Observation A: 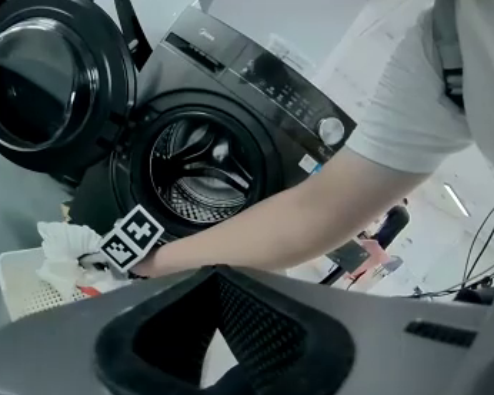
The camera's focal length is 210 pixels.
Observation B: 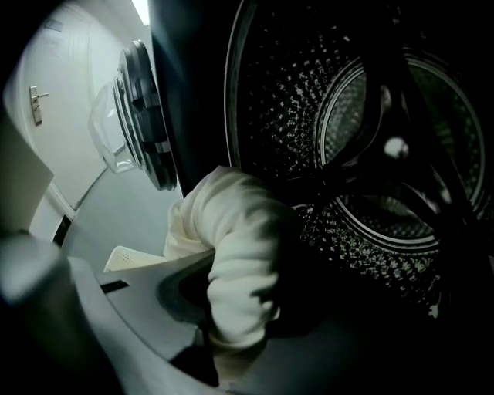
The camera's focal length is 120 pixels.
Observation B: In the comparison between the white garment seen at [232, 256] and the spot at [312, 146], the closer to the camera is the white garment seen at [232, 256].
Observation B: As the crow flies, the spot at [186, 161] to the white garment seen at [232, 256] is 14.7 cm.
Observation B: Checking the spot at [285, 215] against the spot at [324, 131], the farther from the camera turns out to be the spot at [324, 131].
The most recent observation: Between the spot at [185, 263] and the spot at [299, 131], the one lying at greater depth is the spot at [299, 131].
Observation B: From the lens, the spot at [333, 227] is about 30.5 cm away.
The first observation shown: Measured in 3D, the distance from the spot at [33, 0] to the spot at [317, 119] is 73.6 cm.
